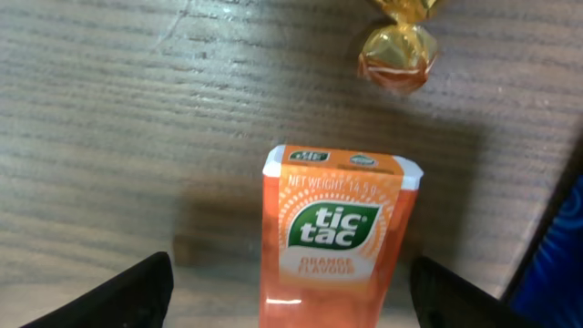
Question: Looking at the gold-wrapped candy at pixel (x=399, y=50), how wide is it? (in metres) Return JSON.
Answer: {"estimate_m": 0.017}

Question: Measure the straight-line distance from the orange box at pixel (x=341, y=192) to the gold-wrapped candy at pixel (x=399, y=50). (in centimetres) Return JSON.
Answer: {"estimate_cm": 3.7}

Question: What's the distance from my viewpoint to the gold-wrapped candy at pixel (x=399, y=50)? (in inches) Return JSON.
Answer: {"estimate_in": 2.7}

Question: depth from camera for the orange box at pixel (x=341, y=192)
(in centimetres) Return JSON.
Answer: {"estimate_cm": 7.2}

